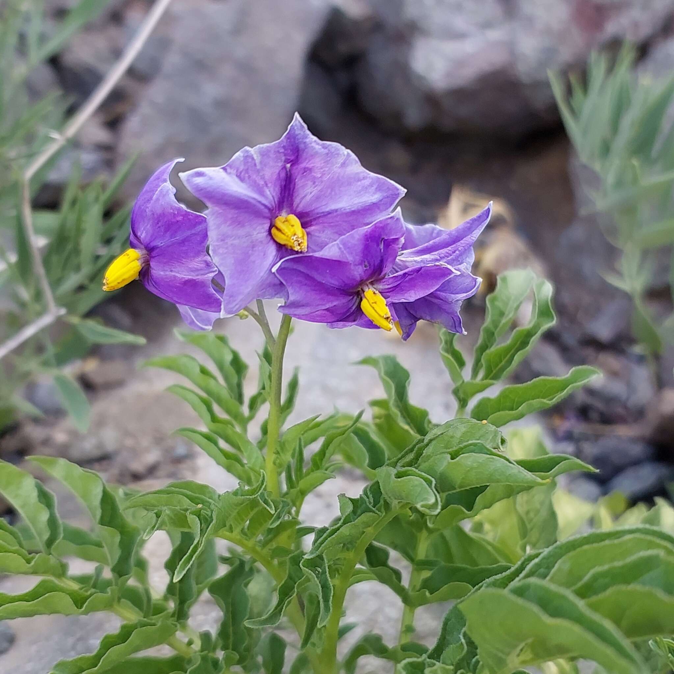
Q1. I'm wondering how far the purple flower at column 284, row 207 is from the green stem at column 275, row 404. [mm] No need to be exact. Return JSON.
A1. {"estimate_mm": 32}

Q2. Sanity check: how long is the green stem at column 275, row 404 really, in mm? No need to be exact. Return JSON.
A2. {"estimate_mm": 29}

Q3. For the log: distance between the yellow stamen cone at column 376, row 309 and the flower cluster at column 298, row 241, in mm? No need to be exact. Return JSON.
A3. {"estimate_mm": 15}

